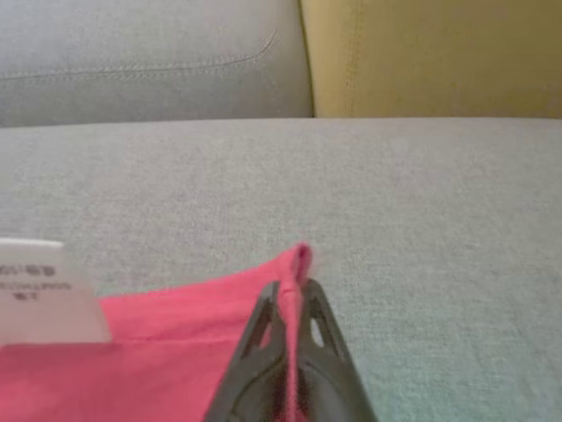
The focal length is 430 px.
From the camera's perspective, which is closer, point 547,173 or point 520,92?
point 547,173

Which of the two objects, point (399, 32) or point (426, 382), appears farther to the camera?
point (399, 32)

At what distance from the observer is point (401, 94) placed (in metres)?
0.384

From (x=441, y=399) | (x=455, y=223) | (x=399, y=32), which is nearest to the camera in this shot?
(x=441, y=399)

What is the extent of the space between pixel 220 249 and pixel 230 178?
0.054 meters

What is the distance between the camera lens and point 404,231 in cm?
19.3

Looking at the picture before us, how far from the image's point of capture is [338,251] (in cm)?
18.2

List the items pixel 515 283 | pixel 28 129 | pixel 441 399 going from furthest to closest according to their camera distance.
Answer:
pixel 28 129
pixel 515 283
pixel 441 399

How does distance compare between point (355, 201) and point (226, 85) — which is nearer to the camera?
point (355, 201)

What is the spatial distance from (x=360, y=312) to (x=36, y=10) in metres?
0.482

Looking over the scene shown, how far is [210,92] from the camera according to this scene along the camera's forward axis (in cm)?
43.1

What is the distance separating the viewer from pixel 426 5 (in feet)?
1.089

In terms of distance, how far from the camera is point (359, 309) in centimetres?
15.9

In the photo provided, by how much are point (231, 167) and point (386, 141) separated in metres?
0.095

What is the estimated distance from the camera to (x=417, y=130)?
0.902 feet

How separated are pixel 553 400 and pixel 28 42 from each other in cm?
50.6

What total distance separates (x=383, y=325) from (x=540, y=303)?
2.56 inches

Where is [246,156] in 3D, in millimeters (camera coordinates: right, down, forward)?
(-19, -30, 246)

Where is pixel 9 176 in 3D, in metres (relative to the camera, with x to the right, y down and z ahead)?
(-0.148, -0.018, 0.234)

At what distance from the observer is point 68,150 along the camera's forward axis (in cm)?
26.0

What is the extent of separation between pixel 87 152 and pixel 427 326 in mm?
213

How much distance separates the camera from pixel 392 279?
0.559 ft

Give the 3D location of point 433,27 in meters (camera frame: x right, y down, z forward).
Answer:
(0.118, -0.141, 0.343)
